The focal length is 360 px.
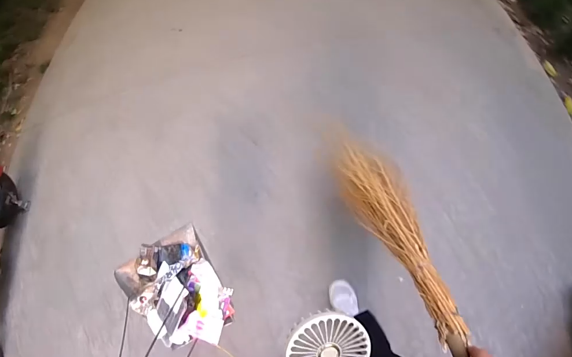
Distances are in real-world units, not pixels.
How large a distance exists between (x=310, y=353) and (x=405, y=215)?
62.9cm

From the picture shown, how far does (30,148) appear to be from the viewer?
2.183 m

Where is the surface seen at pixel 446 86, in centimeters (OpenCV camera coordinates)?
(79.5, -47.8, 163.5)

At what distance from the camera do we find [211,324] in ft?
2.828

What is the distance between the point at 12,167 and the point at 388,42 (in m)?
2.787

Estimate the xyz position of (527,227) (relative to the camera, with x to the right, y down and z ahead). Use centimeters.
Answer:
(100.8, 18.7, 124.2)

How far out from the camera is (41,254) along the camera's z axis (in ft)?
5.714

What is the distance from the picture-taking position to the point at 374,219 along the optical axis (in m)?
0.962

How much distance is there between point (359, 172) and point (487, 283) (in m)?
0.735

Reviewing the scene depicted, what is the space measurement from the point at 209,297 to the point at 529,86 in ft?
5.789

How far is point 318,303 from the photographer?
4.385ft

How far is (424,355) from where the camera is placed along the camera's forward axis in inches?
45.70

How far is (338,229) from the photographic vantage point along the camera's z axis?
1.391m

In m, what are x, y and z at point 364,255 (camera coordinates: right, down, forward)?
(0.294, 0.291, 1.303)

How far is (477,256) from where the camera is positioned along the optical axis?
127.5 centimetres

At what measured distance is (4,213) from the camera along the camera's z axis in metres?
1.689
